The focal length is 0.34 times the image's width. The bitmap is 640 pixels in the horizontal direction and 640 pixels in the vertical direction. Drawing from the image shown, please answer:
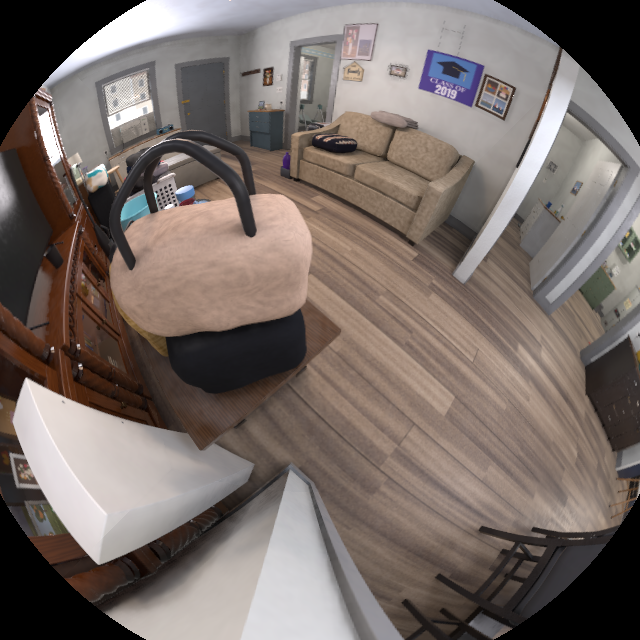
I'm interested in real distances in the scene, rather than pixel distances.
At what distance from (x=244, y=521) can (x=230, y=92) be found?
586.2cm

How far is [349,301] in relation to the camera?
1366 mm

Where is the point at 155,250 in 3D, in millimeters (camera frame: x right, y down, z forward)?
(-206, -87, 211)

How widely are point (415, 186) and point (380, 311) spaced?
47.07 inches

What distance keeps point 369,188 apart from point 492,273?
5.078 feet

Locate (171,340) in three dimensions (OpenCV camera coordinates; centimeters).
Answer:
(-29.3, 4.0, 36.3)

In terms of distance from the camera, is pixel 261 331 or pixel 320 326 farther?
pixel 320 326

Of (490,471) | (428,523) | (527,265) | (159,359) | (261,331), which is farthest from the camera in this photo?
(527,265)

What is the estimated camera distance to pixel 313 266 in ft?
4.92

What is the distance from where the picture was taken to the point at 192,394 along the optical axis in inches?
21.60

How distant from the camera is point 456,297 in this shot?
1508 mm

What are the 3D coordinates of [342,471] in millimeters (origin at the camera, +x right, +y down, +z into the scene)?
(104, 704, 848)

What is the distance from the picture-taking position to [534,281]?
1773 millimetres

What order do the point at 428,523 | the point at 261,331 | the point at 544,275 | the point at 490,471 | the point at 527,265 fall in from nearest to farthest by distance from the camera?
the point at 261,331
the point at 428,523
the point at 490,471
the point at 544,275
the point at 527,265

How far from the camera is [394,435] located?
95.6 centimetres

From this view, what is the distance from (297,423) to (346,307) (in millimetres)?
734

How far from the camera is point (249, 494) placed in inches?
29.23

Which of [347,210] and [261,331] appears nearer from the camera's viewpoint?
[261,331]

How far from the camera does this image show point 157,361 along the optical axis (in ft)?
1.91

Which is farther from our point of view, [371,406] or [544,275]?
[544,275]

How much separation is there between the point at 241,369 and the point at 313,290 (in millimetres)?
981

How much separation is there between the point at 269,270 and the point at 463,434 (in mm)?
1340

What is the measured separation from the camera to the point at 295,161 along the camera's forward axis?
2011mm
